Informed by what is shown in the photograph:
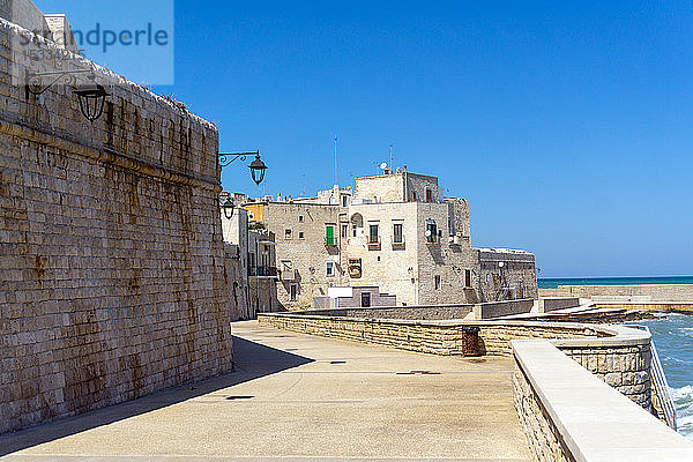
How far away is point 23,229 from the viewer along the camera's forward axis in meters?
10.9

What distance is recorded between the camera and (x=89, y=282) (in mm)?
12617

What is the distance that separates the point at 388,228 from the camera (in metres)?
53.8

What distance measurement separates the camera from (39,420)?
10789 millimetres

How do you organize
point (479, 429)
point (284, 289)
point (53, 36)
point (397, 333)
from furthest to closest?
point (284, 289) → point (397, 333) → point (53, 36) → point (479, 429)

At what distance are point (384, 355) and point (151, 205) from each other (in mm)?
8392

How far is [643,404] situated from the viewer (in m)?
10.9

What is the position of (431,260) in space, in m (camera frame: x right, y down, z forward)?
(6.13, 2.13, 53.22)

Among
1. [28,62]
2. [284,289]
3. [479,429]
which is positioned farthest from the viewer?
[284,289]

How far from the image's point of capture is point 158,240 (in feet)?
50.7

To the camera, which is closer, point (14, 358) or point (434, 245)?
point (14, 358)

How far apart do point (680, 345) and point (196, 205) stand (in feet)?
111

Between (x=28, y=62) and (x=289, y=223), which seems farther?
(x=289, y=223)

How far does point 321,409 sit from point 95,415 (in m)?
3.63

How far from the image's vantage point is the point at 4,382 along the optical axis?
1011cm

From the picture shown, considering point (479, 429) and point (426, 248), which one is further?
point (426, 248)

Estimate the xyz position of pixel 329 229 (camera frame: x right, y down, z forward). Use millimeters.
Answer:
(-1249, -129, 54938)

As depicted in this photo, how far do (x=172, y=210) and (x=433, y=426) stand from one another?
8612 mm

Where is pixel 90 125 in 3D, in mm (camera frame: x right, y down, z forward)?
(-4512, -1864, 12992)

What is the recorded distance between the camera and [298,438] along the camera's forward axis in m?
9.43

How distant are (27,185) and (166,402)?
181 inches

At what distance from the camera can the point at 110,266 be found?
1340cm

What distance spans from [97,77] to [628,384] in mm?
10117
